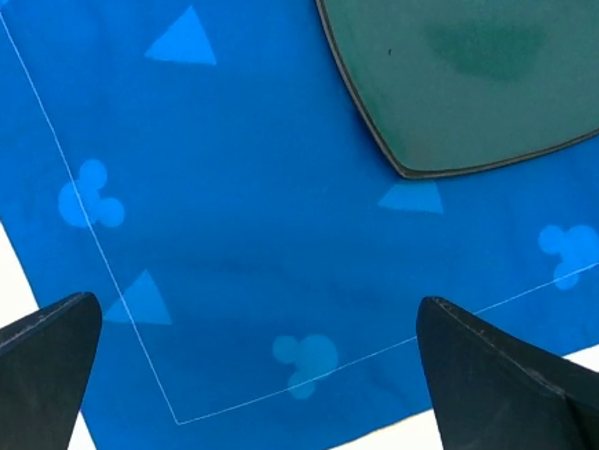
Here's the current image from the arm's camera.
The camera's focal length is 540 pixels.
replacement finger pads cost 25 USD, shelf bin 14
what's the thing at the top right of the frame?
It's a flat dark green piece with a rounded corner and a dark edge, maybe a plate or tray.
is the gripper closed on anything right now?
No, nothing's between the jaws.
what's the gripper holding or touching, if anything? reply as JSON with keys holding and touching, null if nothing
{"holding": null, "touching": null}
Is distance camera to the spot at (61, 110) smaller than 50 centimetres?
Yep
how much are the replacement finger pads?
25 USD
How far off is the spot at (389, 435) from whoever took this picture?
29.5 centimetres
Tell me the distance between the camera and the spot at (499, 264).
29.2 centimetres
